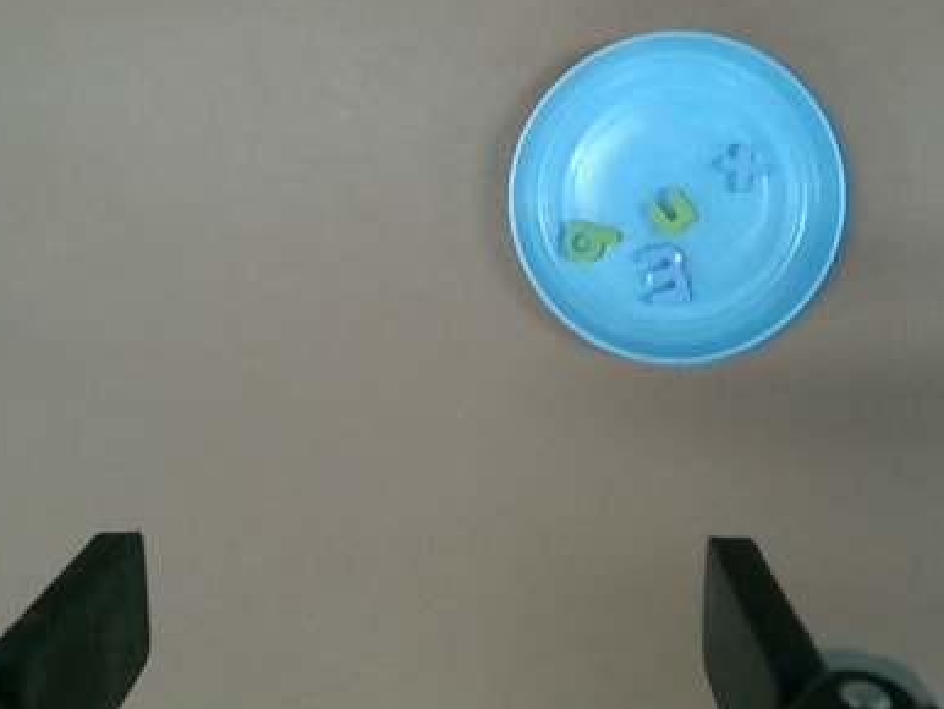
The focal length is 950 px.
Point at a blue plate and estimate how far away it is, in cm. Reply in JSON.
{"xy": [676, 174], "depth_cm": 59.0}
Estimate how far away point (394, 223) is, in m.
0.616
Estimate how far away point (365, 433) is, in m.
0.627
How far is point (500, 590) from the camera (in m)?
0.625
